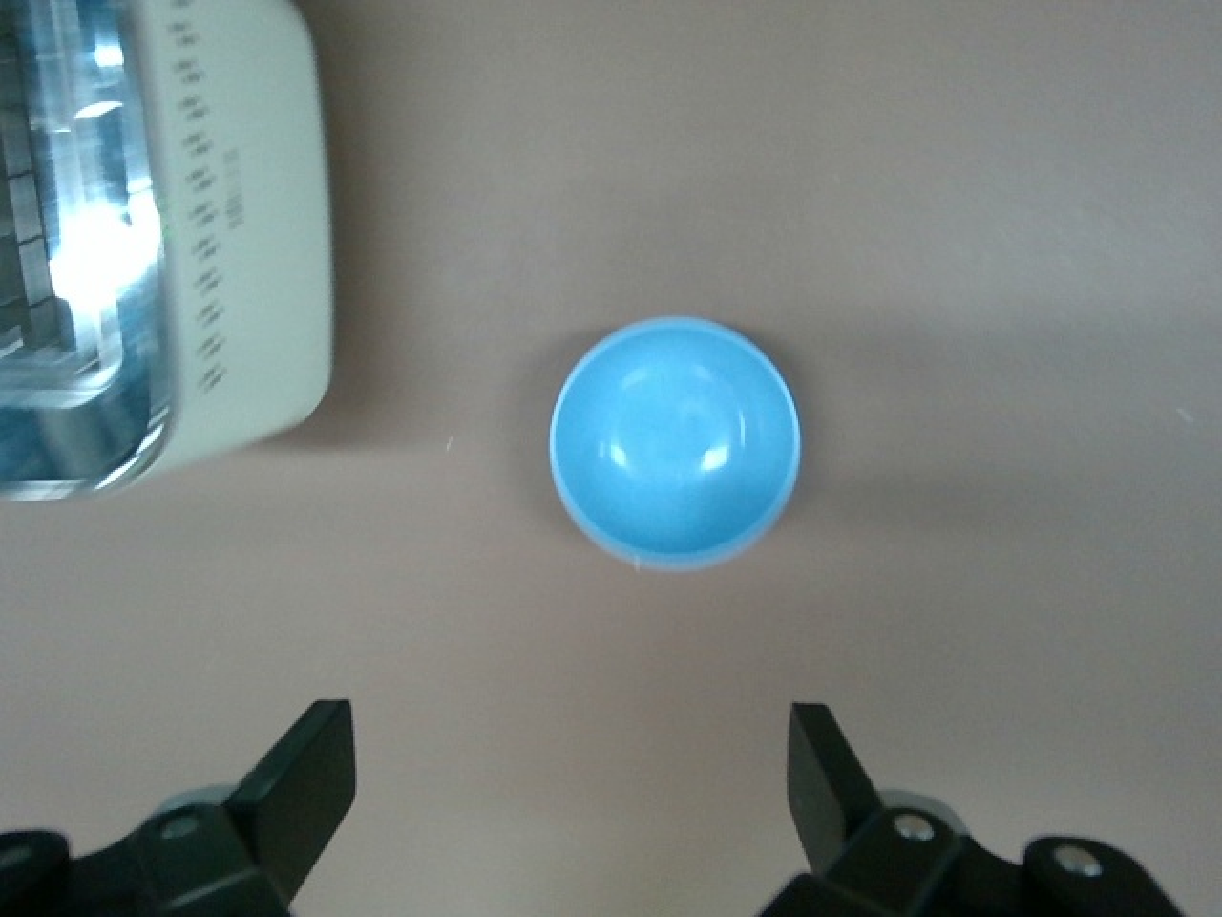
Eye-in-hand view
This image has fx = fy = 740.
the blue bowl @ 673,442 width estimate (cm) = 13.9
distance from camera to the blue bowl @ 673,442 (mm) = 433
